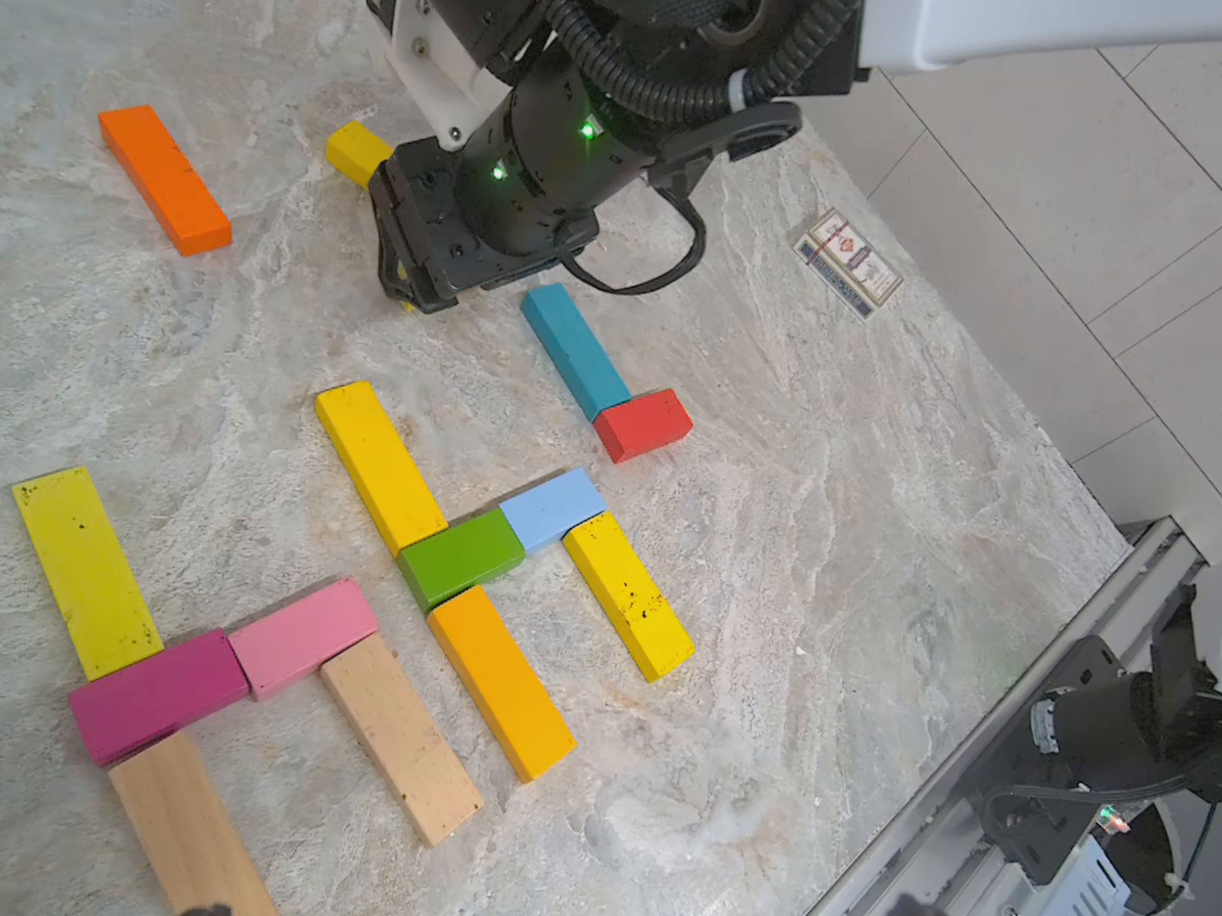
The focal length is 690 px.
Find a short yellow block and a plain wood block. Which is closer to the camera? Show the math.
Short yellow block: pixel (637, 607), depth ≈ 37.6 cm
Plain wood block: pixel (369, 684), depth ≈ 31.1 cm
Comparison: 31.1 < 37.6
Closer: plain wood block
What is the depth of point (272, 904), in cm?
27.2
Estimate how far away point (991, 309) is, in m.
0.68
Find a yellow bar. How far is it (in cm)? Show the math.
Location: (114, 638)
Edges: (48, 475), (127, 666)
Apparent size = √((127 − 48)² + (666 − 475)²) = 207 px
Real size ≈ 8.6 cm
Distance = focal length × real size / apparent size = 690 × 8.6 / 207 = 28.7 cm
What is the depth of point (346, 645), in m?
0.32
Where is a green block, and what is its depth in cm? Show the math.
Location: (472, 551)
Edges: (408, 583), (513, 530)
Apparent size = √((513 − 408)² + (583 − 530)²) = 118 px
Real size ≈ 6.0 cm
Distance = focal length × real size / apparent size = 690 × 6.0 / 118 = 35.1 cm
